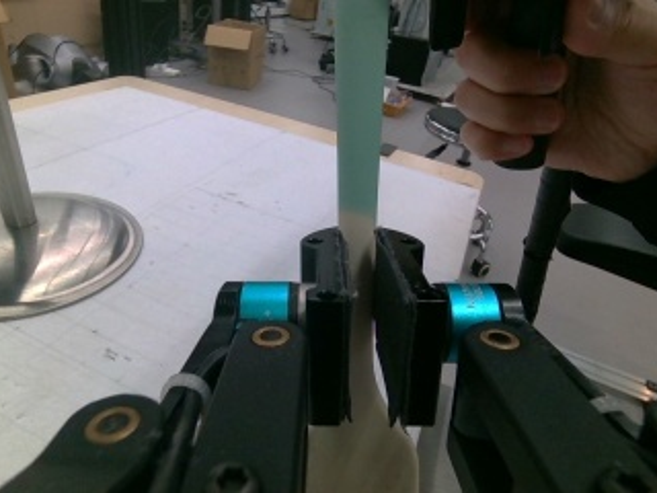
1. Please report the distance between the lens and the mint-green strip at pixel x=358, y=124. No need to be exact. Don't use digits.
Four inches
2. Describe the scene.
A black two-fingered gripper with bright blue parts is around a flat utensil-like object that is green at the top and pale below, over a white table. A shiny round base with a pole stands on the left, and a hand grips a black object at the upper right. Behind the table is a cluttered room with a cardboard box and a grey floor.
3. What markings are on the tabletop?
The white surface has scattered dark scuffs and smudges.
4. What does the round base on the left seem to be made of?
It seems to be made of shiny metal.
